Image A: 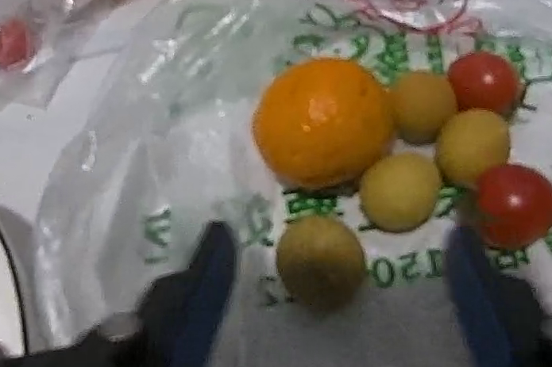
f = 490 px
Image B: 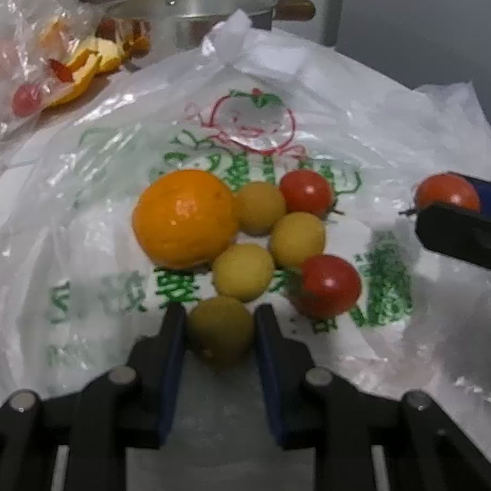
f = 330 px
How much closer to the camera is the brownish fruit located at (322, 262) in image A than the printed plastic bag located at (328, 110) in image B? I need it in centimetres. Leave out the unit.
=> 5.7
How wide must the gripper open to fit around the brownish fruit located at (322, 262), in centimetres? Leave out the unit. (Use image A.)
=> 2.6
